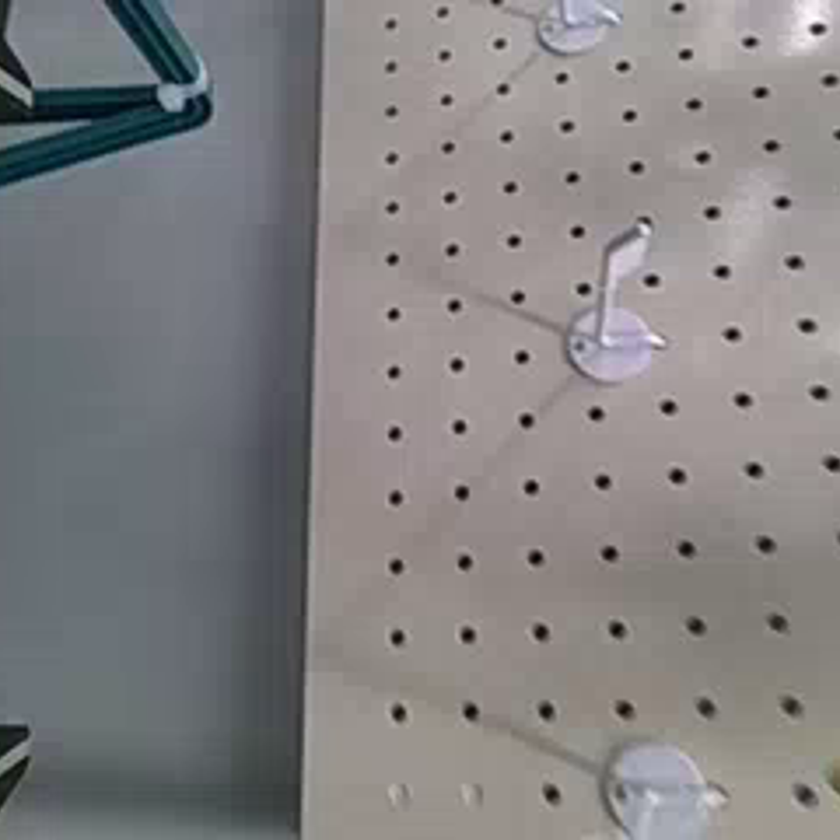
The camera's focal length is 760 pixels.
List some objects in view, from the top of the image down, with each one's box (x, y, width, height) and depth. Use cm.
1. white pegboard hook: [567, 220, 101, 165]; 32.0 cm
2. white pegboard hook: [606, 742, 122, 98]; 26.7 cm

